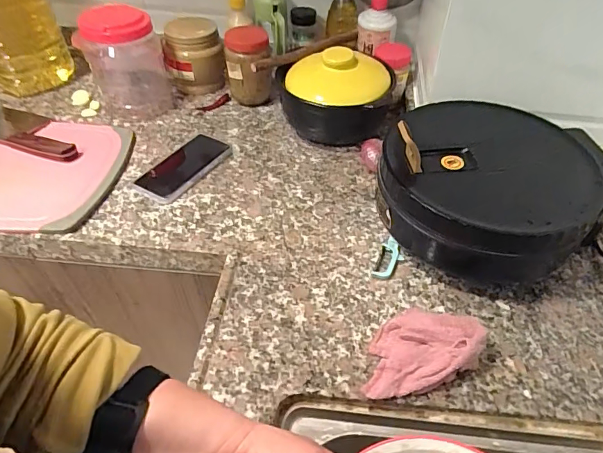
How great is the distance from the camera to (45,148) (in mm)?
778

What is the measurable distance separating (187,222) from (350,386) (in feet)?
1.145

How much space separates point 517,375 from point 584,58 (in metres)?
0.719

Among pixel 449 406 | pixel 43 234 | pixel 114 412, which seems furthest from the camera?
pixel 43 234

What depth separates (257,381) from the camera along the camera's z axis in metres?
0.499

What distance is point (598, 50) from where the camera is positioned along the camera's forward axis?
33.21 inches

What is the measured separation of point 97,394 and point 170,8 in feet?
3.097

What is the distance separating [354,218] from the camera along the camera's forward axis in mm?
686

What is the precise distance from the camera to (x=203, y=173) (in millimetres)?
750

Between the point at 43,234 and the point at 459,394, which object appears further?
the point at 43,234

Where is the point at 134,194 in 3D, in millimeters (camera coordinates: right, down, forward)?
(-266, -51, 724)

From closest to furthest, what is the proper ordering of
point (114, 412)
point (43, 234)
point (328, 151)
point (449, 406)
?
1. point (114, 412)
2. point (449, 406)
3. point (43, 234)
4. point (328, 151)

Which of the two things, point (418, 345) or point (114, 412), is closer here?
point (114, 412)

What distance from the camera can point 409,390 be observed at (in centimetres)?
47.5

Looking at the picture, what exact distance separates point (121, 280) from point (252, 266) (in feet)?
0.952

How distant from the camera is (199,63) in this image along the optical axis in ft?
3.043

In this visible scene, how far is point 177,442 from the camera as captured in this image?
0.338 meters

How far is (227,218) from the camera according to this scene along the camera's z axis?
0.687m

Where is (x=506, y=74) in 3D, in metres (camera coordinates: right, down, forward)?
(0.452, -0.334, 0.938)

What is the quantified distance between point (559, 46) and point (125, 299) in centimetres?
98.3

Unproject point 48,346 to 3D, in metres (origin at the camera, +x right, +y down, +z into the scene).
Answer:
(-0.189, 0.090, 0.341)

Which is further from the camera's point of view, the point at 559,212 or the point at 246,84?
the point at 246,84

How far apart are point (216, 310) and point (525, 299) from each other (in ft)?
1.349
